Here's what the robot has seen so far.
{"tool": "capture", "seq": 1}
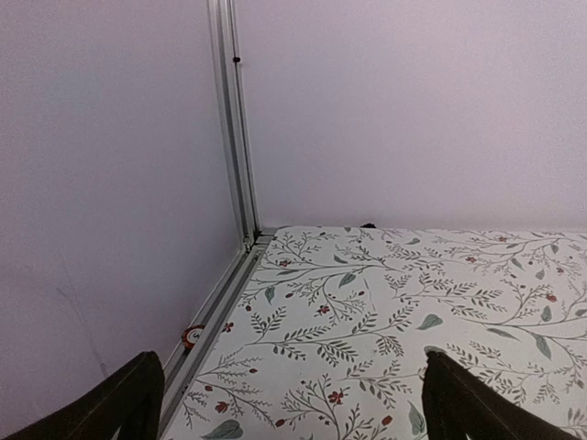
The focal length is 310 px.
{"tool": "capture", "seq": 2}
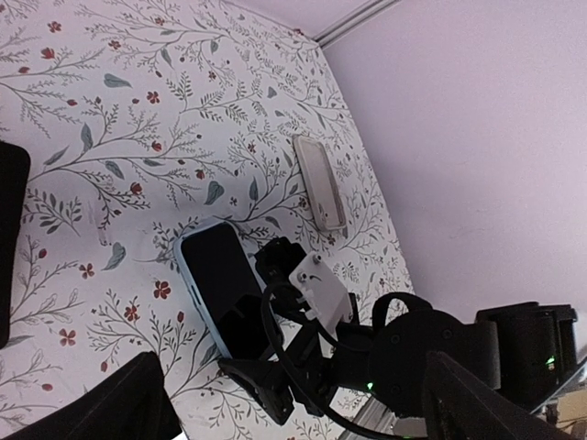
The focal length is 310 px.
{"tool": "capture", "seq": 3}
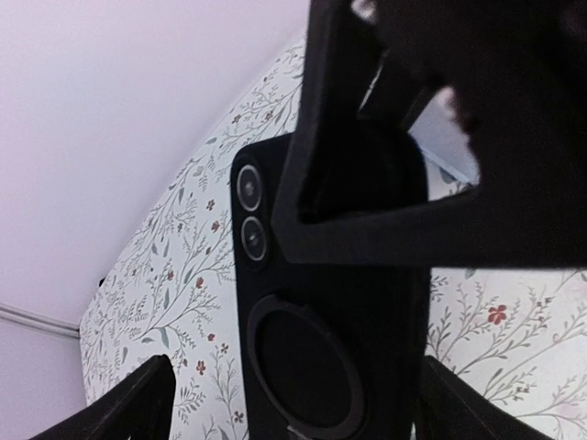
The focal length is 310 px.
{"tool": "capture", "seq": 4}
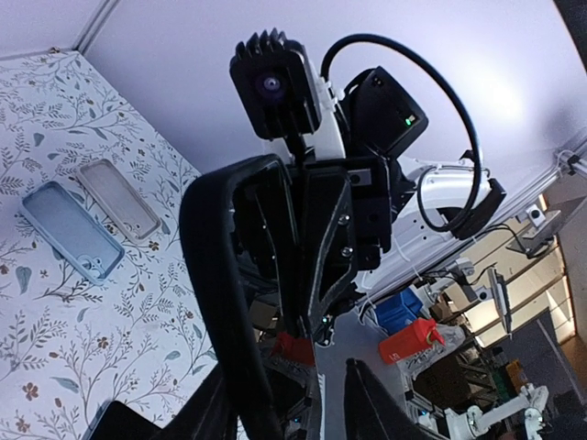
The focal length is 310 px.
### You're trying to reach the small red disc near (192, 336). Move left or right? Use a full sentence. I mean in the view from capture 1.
To center on the small red disc near (192, 336), the arm must translate left.

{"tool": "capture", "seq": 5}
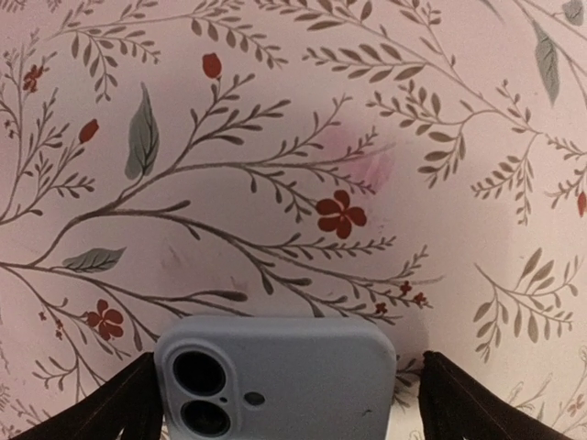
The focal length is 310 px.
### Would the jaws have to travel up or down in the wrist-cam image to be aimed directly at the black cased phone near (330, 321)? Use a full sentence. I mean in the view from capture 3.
Going by the hand-eye camera, the hand must shift toward the black cased phone near (330, 321) up.

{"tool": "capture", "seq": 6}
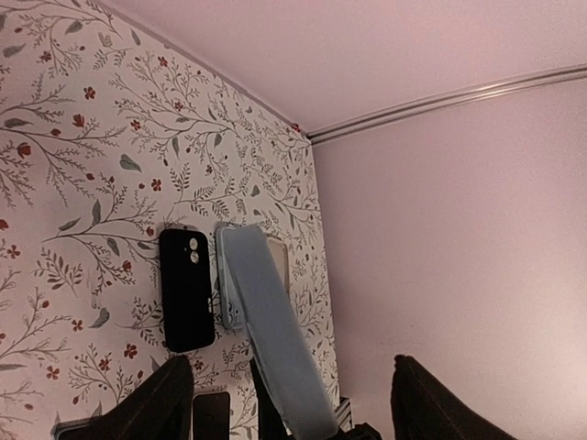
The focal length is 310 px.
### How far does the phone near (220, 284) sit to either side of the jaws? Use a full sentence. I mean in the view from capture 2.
Centering the tool tip on the phone near (220, 284) calls for a sideways translation of 67 mm to the left.

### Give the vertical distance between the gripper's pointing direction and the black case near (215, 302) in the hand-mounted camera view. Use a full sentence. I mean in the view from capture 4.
In the wrist camera image, the vertical offset of the black case near (215, 302) from the gripper's pointing line is 41 mm up.

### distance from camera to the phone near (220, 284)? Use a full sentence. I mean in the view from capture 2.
The phone near (220, 284) has a depth from the camera of 287 mm.

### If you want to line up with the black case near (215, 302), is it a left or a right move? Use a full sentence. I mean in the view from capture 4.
To line up with the black case near (215, 302), the gripper must shift left.

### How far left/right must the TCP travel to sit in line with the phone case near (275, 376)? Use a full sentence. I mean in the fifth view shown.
To line the gripper up with the phone case near (275, 376), it needs to move 5 mm to the left.

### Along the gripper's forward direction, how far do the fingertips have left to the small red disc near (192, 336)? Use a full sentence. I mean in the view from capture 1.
The small red disc near (192, 336) lies ahead of the gripper tips, along the gripper axis, by 182 mm.

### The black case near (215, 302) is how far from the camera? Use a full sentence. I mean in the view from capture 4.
From the lens, the black case near (215, 302) is about 67 mm away.

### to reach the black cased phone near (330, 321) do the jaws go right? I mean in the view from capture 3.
Yep

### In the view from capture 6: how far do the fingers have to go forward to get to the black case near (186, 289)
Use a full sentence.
The gripper's remaining advance to be level with the black case near (186, 289) is 233 mm.

